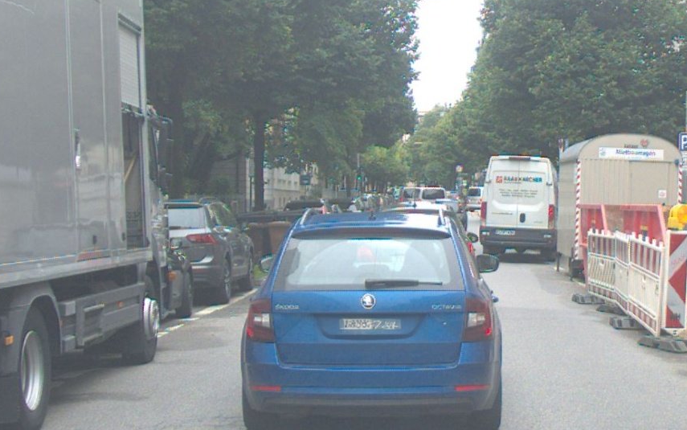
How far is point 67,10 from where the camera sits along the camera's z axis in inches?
381

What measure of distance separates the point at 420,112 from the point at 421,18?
39.9 meters

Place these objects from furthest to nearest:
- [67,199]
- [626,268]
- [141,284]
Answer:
[626,268] → [141,284] → [67,199]

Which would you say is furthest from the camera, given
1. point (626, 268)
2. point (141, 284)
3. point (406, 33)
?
point (406, 33)

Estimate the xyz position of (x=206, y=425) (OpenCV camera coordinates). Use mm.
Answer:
(-951, 1403, 9162)

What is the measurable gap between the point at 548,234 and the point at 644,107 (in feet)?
24.6

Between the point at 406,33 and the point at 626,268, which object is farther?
the point at 406,33

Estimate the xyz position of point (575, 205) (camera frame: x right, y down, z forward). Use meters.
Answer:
(4.80, -0.18, 26.54)

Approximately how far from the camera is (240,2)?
23015 millimetres

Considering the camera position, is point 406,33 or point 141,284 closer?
point 141,284

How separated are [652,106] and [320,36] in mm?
13701

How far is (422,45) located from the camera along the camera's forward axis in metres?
38.8

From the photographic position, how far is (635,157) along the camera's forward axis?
85.2ft

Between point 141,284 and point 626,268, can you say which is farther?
point 626,268

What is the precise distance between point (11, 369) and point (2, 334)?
224 mm

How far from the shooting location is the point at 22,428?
8.66 metres

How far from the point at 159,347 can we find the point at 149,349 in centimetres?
19

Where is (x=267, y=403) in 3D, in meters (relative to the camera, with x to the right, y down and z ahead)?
(-0.45, 1.09, 7.92)

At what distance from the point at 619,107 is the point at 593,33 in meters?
2.49

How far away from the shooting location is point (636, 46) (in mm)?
39318

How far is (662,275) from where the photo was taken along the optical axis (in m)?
14.3

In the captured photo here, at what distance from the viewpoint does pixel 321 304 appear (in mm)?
7822

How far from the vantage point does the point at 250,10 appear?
23.3 metres
